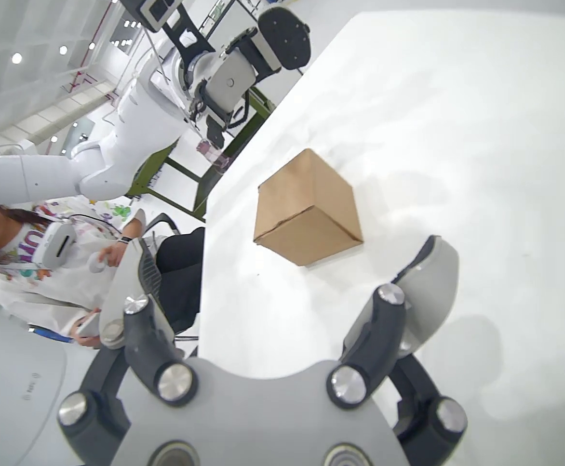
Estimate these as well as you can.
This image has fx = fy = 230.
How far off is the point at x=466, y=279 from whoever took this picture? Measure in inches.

6.5

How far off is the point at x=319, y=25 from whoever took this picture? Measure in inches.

69.4

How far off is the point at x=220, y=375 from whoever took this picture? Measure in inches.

2.5

